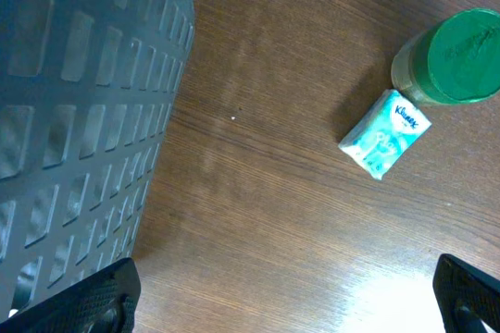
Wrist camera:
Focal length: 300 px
[INFO] in-plane offset from the gripper's centerline to the green-lidded jar near <459, 56>: 12.4cm to the right, then 4.9cm up
[INFO] depth at the green-lidded jar near <459, 56>: 21.5cm
